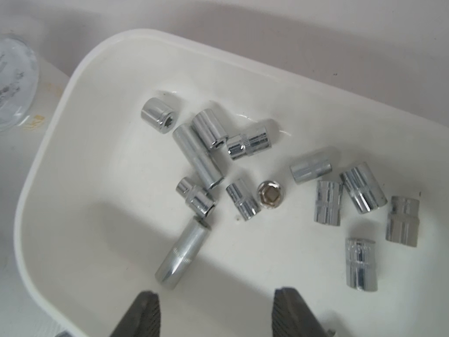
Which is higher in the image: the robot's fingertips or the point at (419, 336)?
The robot's fingertips are higher in the image.

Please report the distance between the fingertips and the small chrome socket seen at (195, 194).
113 mm away.

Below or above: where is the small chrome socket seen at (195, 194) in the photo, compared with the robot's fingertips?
In the photo, the small chrome socket seen at (195, 194) is above the robot's fingertips.

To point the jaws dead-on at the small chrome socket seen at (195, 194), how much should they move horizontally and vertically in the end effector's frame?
The gripper should go 2 mm left and 43 mm down.

